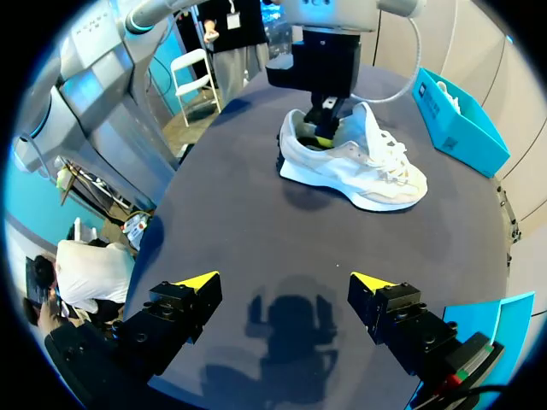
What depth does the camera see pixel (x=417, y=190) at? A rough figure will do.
Roughly 0.27 metres from the viewpoint.
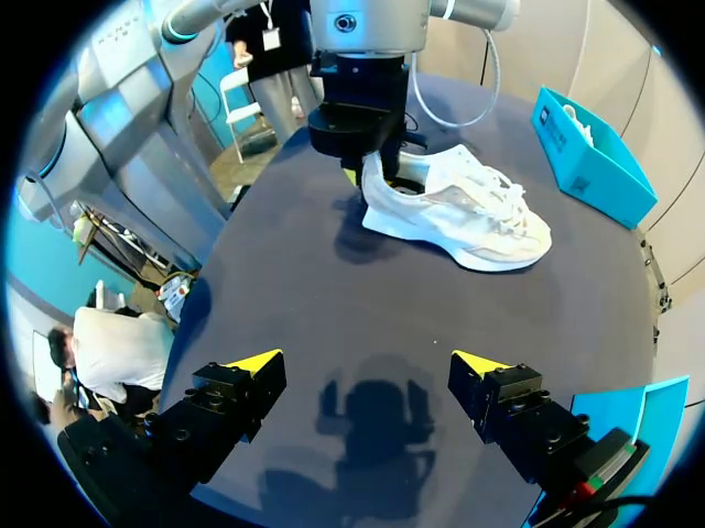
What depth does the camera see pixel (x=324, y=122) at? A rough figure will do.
Roughly 0.16 metres from the viewpoint.
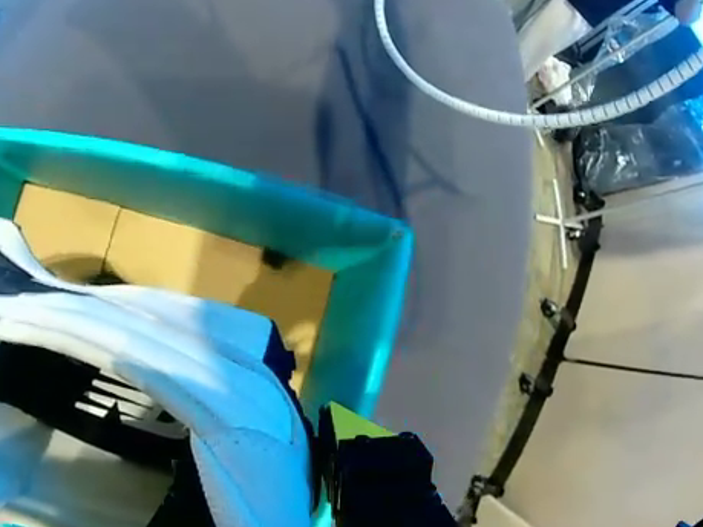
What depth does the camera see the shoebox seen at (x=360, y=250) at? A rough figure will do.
Roughly 0.20 metres from the viewpoint.
